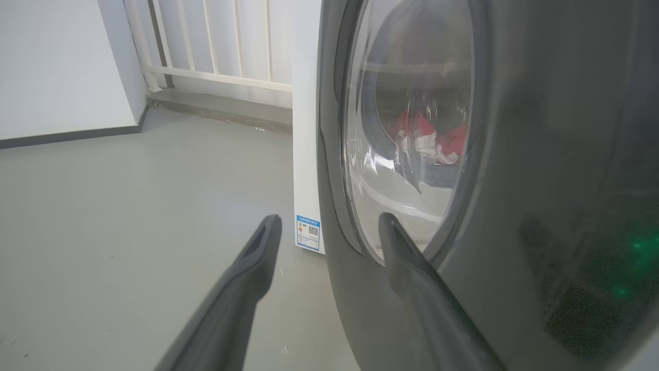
<question>Depth check: is the spot at column 105, row 340 in front of the white railing near column 222, row 78 from the camera's point of view? Answer yes or no.</question>
<answer>yes</answer>
<question>Which object lies further away from the lens, the spot at column 153, row 309 or the spot at column 152, row 200?</question>
<answer>the spot at column 152, row 200</answer>
<question>How far back from the lens is the spot at column 49, row 223? Measure in inches.</question>
<answer>~25.9 inches</answer>
<question>Compute the depth of the spot at column 115, row 181 in camera coordinates. Measure in inches.</question>
<answer>~32.8 inches</answer>
<question>Is the spot at column 213, row 179 less than 30 inches out from the lens? Answer yes or no.</question>
<answer>no</answer>
